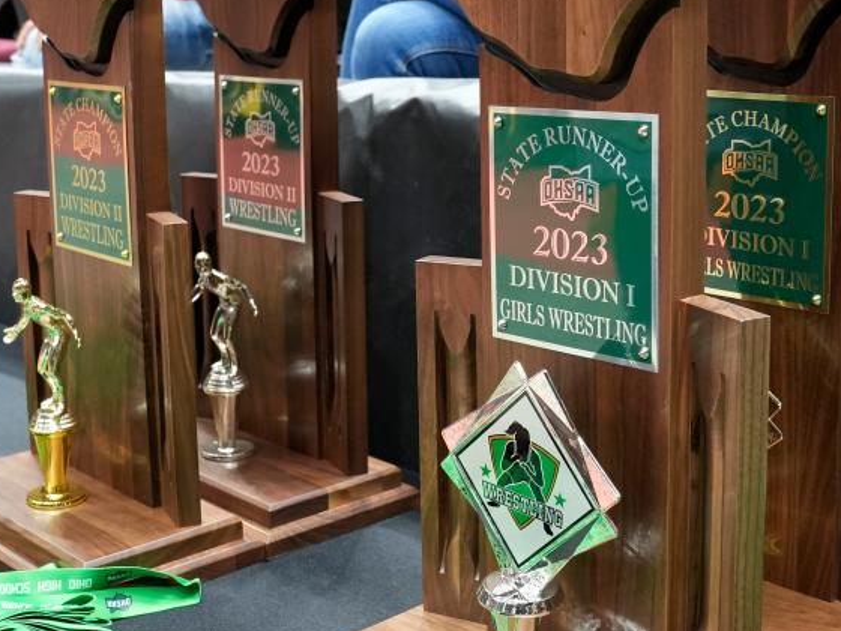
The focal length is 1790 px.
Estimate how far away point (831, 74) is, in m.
1.077
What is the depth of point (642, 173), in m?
0.983
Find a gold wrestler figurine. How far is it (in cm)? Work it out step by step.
Location: (56, 401)
Endpoints: (26, 280), (59, 510)
Size in the image = √((59 - 26)² + (510 - 280)²) = 232 px
True size ≈ 17.7 cm
Depth = focal length × true size / size in the image = 1790 × 17.7 / 232 = 136.6 cm
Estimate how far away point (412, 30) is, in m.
1.720
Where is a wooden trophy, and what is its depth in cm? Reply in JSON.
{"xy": [816, 206], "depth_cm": 109.4}
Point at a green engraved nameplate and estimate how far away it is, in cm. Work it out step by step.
Location: (575, 233)
Endpoints: (557, 110), (589, 356)
Size in the image = √((589 - 557)² + (356 - 110)²) = 248 px
True size ≈ 14.2 cm
Depth = focal length × true size / size in the image = 1790 × 14.2 / 248 = 102.5 cm
